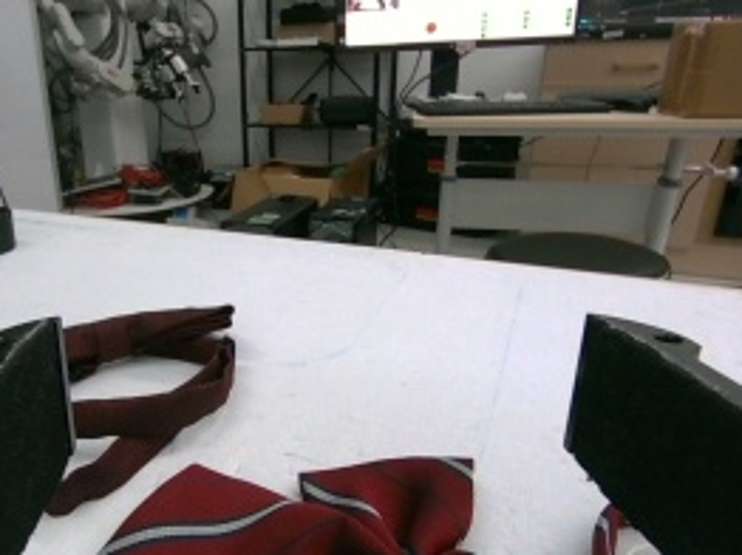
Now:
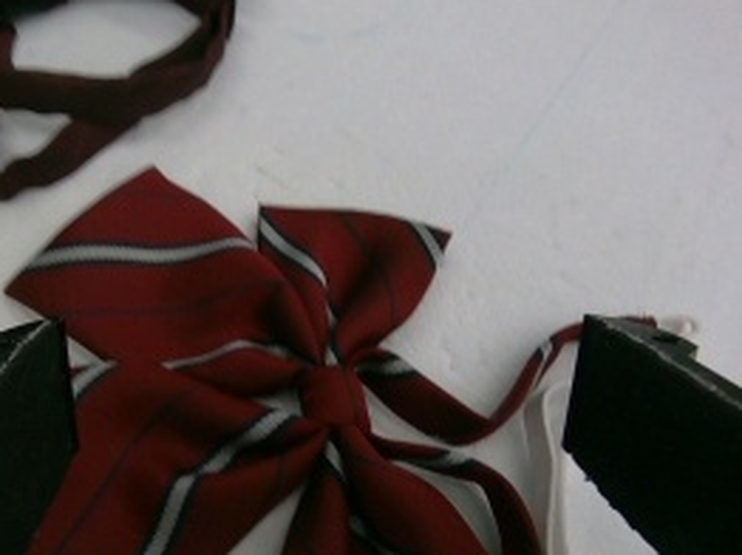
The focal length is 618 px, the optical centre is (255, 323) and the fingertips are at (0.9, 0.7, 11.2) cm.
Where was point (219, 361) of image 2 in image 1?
out of view
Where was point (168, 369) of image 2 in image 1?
out of view
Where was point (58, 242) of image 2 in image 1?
[120, 532]
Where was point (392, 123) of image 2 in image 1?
[384, 404]
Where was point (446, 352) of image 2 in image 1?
out of view
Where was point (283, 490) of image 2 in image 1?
out of view
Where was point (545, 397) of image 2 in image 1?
out of view
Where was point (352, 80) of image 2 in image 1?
[340, 383]
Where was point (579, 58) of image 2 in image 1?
[506, 343]
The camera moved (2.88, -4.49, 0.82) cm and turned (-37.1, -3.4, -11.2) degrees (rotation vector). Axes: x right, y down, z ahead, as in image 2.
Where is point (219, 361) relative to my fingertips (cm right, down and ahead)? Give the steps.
In image 1: out of view, so can't triangulate
Depth ≈ 15.8 cm
Right of the camera = (x − centre x) × depth / focal length = (219 − 255) × 15.8 / 618 = -0.9 cm
Down from the camera = (y − centre y) × depth / focal length = (361 − 323) × 15.8 / 618 = 1.0 cm
From the fingertips = (right, down, depth) − fingertips = (-0.9, 1.0, 15.8) − (0.9, 0.7, 11.2) = (-1.8, 0.3, 4.6) cm
Between the fingers? no
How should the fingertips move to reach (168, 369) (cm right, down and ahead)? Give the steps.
In image 1: out of view, so can't triangulate
Depth ≈ 15.3 cm
Right of the camera = (x − centre x) × depth / focal length = (168 − 255) × 15.3 / 618 = -2.2 cm
Down from the camera = (y − centre y) × depth / focal length = (369 − 323) × 15.3 / 618 = 1.1 cm
From the fingertips = (right, down, depth) − fingertips = (-2.2, 1.1, 15.3) − (0.9, 0.7, 11.2) = (-3.1, 0.4, 4.1) cm
Between the fingers? no
